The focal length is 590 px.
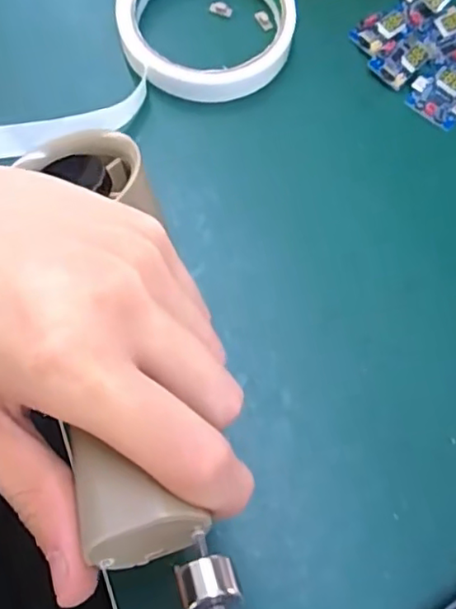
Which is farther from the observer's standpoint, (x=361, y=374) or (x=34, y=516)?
(x=361, y=374)

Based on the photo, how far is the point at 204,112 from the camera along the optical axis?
328 millimetres

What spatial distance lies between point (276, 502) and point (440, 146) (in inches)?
7.98

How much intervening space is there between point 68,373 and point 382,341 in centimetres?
18.3

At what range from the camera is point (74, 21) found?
35.4cm

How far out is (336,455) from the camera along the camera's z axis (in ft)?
0.864

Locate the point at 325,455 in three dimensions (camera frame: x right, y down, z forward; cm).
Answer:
(4.4, 7.0, 26.4)

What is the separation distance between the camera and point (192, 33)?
354 mm

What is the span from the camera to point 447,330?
28.5 cm

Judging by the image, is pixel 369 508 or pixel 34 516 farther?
pixel 369 508

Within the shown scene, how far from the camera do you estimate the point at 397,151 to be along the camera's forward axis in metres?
0.322

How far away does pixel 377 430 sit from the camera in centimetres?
26.7

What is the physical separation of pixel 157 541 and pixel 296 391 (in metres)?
0.135

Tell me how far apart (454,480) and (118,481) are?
0.567 feet

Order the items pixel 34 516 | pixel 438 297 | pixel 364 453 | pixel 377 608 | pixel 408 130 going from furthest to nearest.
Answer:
pixel 408 130 → pixel 438 297 → pixel 364 453 → pixel 377 608 → pixel 34 516

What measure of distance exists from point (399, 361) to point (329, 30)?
19.1 cm

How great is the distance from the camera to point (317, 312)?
11.30 inches

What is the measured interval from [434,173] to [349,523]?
18.2 cm

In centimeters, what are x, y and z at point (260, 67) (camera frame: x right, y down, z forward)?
(1.7, -11.9, 31.8)

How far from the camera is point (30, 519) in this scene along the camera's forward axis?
15.2cm

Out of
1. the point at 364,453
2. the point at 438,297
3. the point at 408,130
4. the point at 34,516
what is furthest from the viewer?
the point at 408,130

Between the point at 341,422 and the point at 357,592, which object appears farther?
the point at 341,422

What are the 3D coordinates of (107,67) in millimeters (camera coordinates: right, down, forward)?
(-67, -130, 350)
